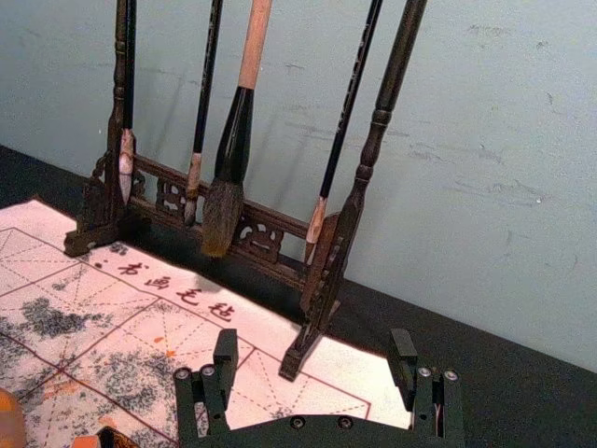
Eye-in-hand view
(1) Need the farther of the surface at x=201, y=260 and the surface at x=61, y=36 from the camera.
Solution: surface at x=61, y=36
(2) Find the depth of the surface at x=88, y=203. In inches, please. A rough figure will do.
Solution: 14
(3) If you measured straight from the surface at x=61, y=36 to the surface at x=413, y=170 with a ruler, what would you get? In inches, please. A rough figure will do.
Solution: 19
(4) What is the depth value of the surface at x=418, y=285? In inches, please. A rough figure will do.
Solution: 16
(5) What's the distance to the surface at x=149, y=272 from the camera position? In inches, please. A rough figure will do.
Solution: 15
